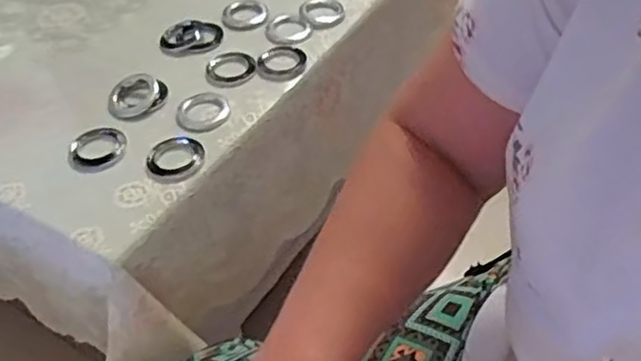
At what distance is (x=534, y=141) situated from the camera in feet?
1.040

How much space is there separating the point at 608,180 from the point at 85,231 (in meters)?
0.547

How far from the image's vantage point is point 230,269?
0.854 m

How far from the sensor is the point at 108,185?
28.65 inches

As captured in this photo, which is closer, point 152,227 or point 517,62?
point 517,62

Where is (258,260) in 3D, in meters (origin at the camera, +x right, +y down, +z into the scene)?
(-0.085, 0.111, 0.910)

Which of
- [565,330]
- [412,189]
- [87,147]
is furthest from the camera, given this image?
[87,147]

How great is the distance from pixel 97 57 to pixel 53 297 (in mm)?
333

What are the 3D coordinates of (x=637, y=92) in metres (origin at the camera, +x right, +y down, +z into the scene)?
(0.122, -0.034, 0.247)

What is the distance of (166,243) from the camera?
0.708m

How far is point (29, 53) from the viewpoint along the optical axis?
0.925 m

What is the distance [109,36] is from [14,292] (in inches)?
15.70

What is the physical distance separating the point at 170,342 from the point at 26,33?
512 millimetres

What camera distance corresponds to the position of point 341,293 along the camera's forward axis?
341 millimetres

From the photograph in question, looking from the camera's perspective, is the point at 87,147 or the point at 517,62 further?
the point at 87,147

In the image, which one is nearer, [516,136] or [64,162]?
[516,136]

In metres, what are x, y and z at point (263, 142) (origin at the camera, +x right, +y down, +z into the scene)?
(-0.068, -0.045, 0.793)

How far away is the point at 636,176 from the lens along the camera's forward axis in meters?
0.258

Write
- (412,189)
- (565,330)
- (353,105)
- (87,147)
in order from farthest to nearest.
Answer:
(353,105) > (87,147) > (412,189) > (565,330)

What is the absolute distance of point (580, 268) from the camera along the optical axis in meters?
0.290

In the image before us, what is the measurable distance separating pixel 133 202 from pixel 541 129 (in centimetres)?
50.0

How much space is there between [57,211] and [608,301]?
0.582 metres

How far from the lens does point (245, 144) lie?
2.496 ft
